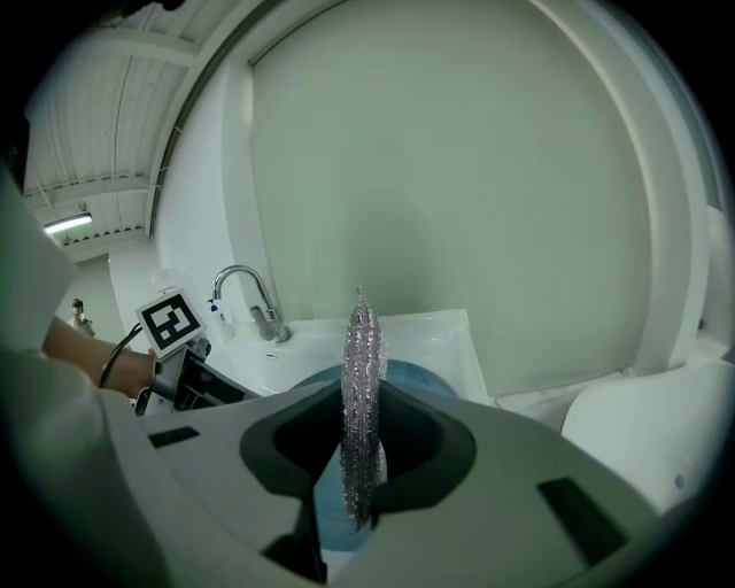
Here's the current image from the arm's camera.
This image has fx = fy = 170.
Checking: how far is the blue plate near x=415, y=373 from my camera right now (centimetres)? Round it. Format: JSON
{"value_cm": 24}
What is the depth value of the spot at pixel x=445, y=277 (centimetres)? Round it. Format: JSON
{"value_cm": 46}
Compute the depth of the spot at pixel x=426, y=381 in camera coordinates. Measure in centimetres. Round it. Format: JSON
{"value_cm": 22}
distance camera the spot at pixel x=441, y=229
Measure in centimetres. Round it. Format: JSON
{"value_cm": 43}
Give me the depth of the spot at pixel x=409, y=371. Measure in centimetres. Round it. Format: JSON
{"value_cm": 25}
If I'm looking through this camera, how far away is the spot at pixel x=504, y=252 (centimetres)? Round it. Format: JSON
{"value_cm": 38}
